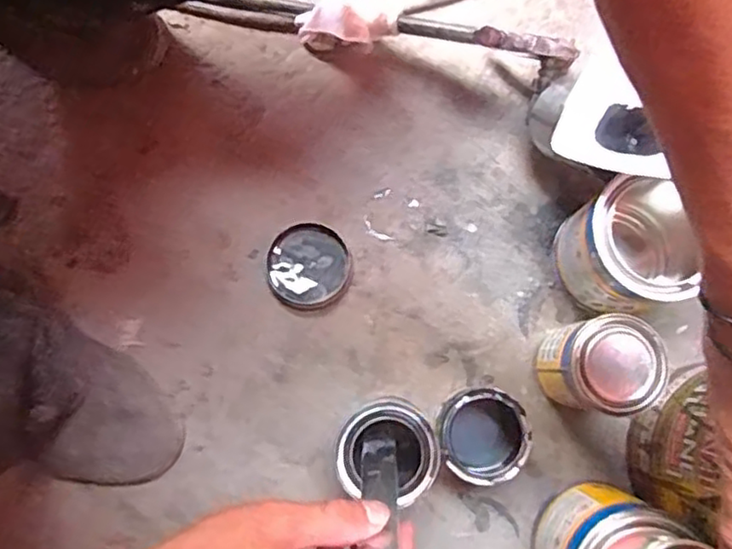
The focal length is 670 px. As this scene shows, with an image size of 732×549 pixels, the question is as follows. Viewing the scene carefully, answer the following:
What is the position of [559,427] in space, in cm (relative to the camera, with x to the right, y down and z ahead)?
(17.4, 13.7, 59.4)

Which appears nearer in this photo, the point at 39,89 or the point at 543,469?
the point at 543,469

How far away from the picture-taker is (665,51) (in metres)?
0.208

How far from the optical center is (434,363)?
0.610 meters

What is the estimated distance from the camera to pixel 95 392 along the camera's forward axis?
577 mm

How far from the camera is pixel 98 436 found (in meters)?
0.578

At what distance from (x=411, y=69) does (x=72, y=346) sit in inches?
15.56

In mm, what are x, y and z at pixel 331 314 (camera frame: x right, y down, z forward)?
(-31, 36, 620)

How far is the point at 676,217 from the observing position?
593mm

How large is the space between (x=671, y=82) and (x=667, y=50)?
0.016 metres

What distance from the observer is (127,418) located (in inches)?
22.90

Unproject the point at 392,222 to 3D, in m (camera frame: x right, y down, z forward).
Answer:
(0.026, -0.050, 0.633)

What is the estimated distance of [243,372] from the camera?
0.622m

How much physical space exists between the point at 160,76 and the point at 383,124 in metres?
0.221

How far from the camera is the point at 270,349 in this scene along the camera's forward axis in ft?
2.045

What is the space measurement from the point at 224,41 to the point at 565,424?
1.598ft

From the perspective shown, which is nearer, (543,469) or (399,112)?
(543,469)

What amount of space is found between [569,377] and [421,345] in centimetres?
16.3

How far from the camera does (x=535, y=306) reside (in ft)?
2.013

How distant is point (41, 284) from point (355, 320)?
0.939 feet
